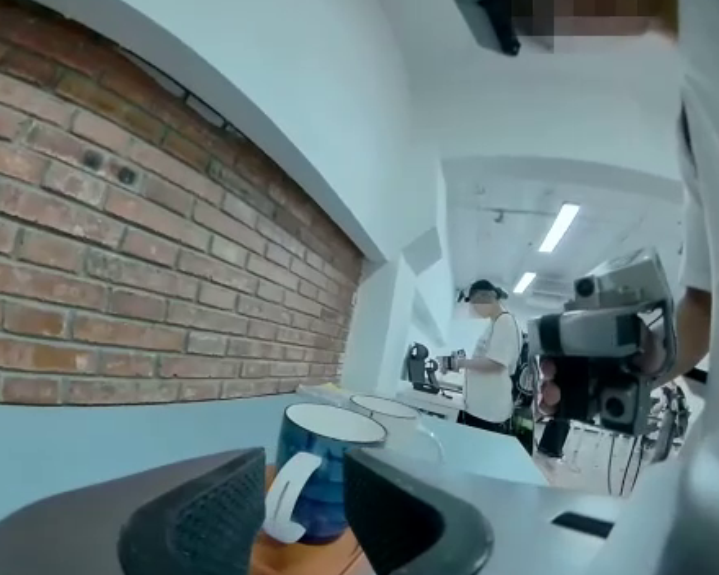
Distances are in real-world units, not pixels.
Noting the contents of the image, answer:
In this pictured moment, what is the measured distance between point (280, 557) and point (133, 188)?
57.4cm

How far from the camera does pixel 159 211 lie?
1.267 feet

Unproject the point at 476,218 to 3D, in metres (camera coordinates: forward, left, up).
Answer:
(3.389, -1.605, 0.969)

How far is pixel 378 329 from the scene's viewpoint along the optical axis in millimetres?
1173

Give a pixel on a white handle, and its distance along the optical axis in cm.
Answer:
[285,500], 9.0 cm

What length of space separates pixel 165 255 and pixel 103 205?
154mm

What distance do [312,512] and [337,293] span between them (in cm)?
97.0

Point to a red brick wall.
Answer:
[23, 242]

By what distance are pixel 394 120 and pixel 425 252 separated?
73.9 cm

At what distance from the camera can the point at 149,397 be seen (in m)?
0.350

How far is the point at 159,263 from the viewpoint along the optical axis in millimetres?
390

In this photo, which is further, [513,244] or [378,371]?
[513,244]

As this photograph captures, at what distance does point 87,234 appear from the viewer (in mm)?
261

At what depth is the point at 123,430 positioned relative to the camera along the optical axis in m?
0.233

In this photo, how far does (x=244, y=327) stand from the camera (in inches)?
23.64

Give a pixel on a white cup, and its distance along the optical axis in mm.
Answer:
(407, 414), 240 mm

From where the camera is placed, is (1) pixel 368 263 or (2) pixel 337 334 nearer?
(2) pixel 337 334

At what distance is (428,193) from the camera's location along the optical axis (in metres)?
1.271

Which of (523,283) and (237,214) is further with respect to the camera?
(523,283)

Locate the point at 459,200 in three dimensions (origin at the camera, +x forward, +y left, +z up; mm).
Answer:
(3129, -1278, 1112)
